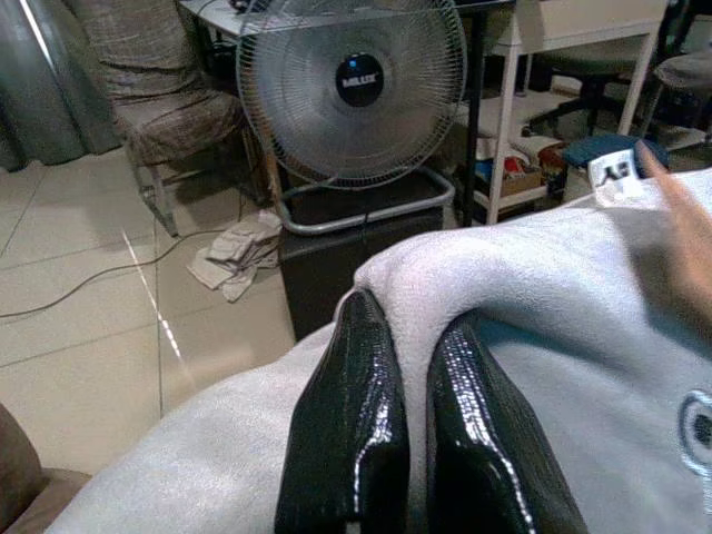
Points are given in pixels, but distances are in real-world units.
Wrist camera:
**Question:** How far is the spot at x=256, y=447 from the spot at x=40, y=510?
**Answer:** 21.2 inches

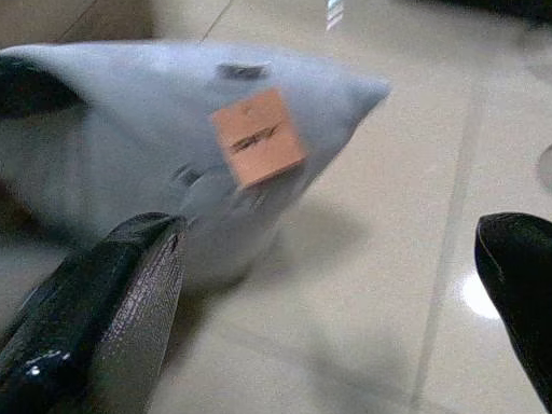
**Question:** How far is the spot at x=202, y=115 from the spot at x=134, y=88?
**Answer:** 1.7 inches

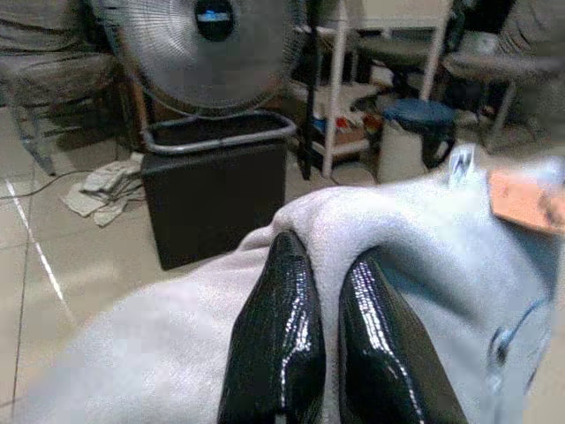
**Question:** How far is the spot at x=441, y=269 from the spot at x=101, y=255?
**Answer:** 41.6 inches

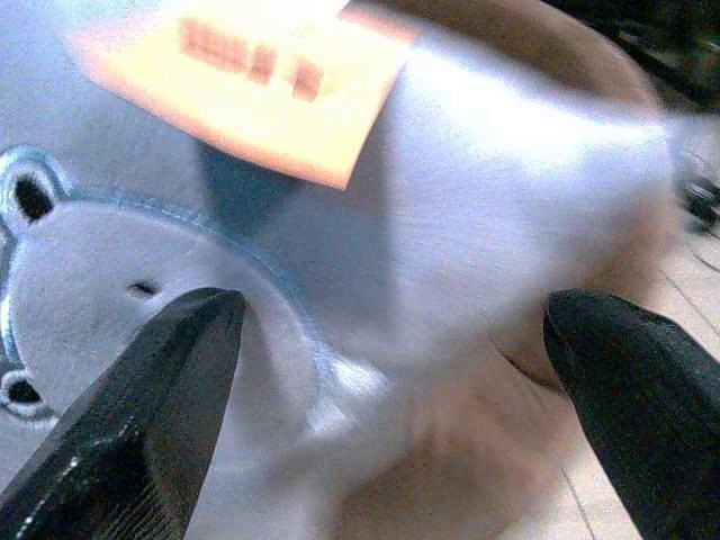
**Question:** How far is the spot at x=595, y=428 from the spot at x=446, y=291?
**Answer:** 1.6 inches

